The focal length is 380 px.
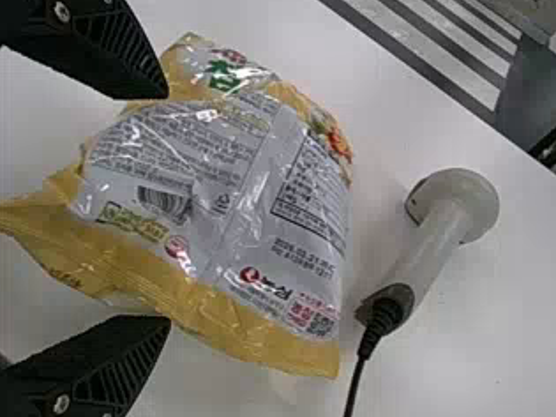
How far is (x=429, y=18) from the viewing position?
355.1cm

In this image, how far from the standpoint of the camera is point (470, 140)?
0.51 metres

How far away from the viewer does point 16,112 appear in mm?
270

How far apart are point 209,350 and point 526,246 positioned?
36.6cm

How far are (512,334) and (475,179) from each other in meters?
0.14

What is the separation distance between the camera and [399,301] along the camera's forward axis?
0.23m

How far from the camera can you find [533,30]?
506.1 centimetres

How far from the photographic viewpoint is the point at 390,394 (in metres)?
0.24

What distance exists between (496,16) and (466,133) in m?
5.78

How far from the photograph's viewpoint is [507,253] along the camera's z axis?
38.1 centimetres

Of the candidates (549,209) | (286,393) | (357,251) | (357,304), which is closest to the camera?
(286,393)

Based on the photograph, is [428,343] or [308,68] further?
[308,68]

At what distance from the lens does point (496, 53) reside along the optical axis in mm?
3760

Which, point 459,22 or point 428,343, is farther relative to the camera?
point 459,22

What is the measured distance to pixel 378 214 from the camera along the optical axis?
0.34 metres

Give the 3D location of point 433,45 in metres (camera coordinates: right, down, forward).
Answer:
(1.308, -1.377, 3.107)

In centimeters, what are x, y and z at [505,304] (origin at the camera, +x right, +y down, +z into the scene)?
(20.7, 8.8, 33.2)

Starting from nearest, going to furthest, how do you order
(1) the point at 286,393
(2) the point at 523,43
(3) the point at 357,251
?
1. (1) the point at 286,393
2. (3) the point at 357,251
3. (2) the point at 523,43

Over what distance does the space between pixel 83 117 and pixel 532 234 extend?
46.8 cm

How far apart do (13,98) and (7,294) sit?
0.15 metres

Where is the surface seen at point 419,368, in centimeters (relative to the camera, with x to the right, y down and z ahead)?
(9.8, 11.2, 26.0)

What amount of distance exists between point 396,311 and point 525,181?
1.267 feet

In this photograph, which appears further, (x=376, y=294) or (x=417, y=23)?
(x=417, y=23)
